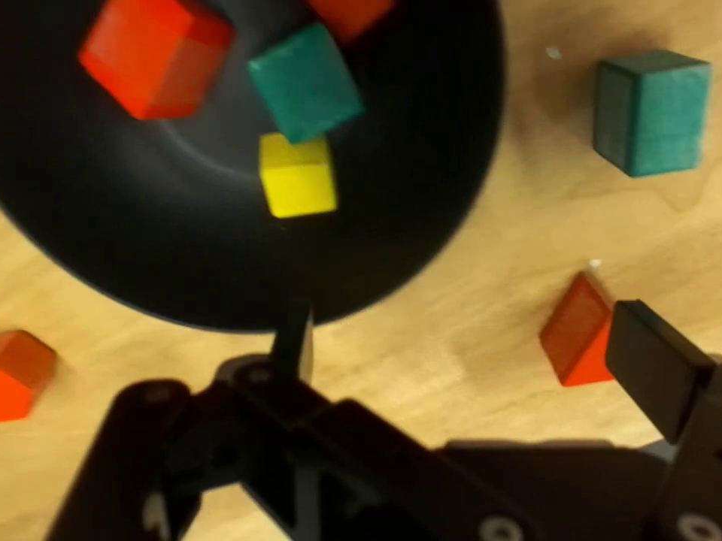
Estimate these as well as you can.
With the yellow block at (295, 164) as the fixed target, is the red block at (573, 336) moved down or up in the image? Answer in JSON.

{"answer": "up"}

Horizontally in the image, is the red block at (573, 336) on the left or the right of the yellow block at (295, 164)? Answer in JSON.

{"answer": "right"}

Horizontally in the photo, is the path from the yellow block at (295, 164) to the black bowl at (132, 196) to the right or to the left? Answer in JSON.

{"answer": "left"}

Taking the green block at (650, 83) as reference, does the black bowl at (132, 196) lie to the right or left of it in the picture? Answer in JSON.

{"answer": "left"}

is the yellow block at (295, 164) more than 0.51 inches across
Answer in JSON.

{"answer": true}

On the screen, which way vertically is the red block at (573, 336) from the black bowl at (132, 196)? Up or down? Answer in JSON.

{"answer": "down"}

Looking from the green block at (650, 83) in the image, is the red block at (573, 336) up or down? Answer in JSON.

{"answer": "down"}

